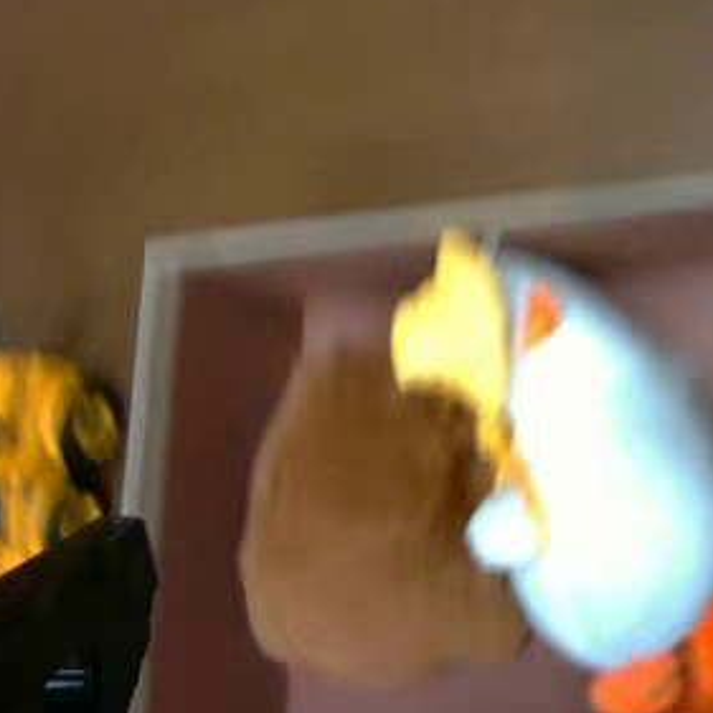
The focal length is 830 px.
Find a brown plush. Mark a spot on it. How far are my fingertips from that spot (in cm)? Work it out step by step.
Where the fingertips would meet: at (460, 565), depth ≈ 9.5 cm
Brown plush: at (381, 610), depth ≈ 22.6 cm
Ahead = object depth - fingertip depth = 22.6 - 9.5 = 13.1 cm
Right of the fingertips ≈ -2.2 cm
Down from the fingertips ≈ 6.1 cm
Total distance = sqrt(ahead^2 + right^2 + down^2) = sqrt(13.1^2 + (-2.2)^2 + 6.1^2) = 14.6 cm
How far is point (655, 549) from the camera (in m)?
0.21
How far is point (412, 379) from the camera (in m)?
0.23
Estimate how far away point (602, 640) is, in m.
0.21
